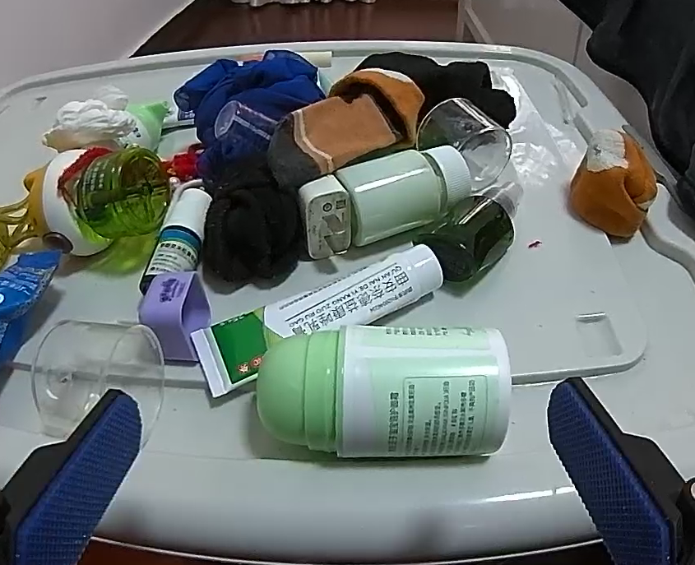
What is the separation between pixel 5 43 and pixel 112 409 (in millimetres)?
998

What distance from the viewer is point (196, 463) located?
18.3cm

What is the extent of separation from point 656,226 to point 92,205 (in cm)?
32.0

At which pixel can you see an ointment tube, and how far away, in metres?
(324,314), 0.217 metres

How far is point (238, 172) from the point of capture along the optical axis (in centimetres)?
25.7

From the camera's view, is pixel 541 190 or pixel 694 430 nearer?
pixel 694 430

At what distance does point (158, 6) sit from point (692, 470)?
1.735m

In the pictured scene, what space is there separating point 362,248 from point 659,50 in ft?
1.059

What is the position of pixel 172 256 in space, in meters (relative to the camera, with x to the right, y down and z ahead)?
(-0.084, -0.012, 0.234)

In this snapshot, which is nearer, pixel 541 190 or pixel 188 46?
pixel 541 190

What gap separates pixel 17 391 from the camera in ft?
0.670

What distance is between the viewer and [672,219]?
0.266 meters

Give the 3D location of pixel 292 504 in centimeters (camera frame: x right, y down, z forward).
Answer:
(-2.0, 8.1, 17.2)

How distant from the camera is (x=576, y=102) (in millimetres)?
391

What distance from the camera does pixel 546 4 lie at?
0.650 meters

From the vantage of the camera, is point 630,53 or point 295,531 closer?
point 295,531

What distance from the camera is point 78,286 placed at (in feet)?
0.835

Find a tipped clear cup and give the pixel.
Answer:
[94, 372]

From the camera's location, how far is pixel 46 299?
0.247 metres
